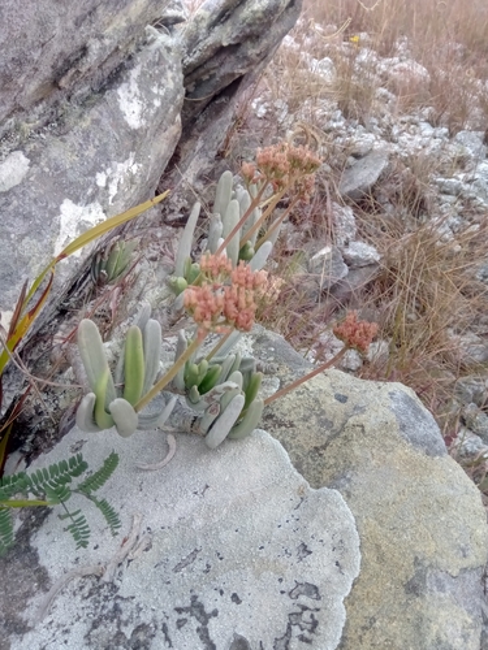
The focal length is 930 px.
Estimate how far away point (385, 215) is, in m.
1.21
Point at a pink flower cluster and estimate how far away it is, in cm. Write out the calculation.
Location: (225, 295)
Edge pixels: (197, 323), (264, 271)
Size in the image = sqrt((264 - 197)^2 + (323 - 271)^2) = 85 px
Actual size ≈ 4.8 cm
Distance = focal length * actual size / size in the image = 930 * 4.8 / 85 = 52.5 cm
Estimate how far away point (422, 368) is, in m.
0.98
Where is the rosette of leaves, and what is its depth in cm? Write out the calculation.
Location: (221, 233)
Edge pixels: (172, 289), (251, 187)
Size in the image = sqrt((251 - 172)^2 + (289 - 187)^2) = 129 px
Actual size ≈ 11.1 cm
Distance = focal length * actual size / size in the image = 930 * 11.1 / 129 = 80.0 cm
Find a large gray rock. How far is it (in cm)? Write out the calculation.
Location: (363, 174)
Edge pixels: (342, 195), (385, 151)
Size in the image = sqrt((385 - 342)^2 + (195 - 151)^2) = 62 px
Actual size ≈ 8.2 cm
Distance = focal length * actual size / size in the image = 930 * 8.2 / 62 = 123.0 cm
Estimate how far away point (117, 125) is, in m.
0.78
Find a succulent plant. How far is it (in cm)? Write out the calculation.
Location: (126, 376)
Edge pixels: (120, 434), (143, 315)
Size in the image = sqrt((143 - 120)^2 + (434 - 315)^2) = 121 px
Actual size ≈ 7.7 cm
Distance = focal length * actual size / size in the image = 930 * 7.7 / 121 = 59.2 cm
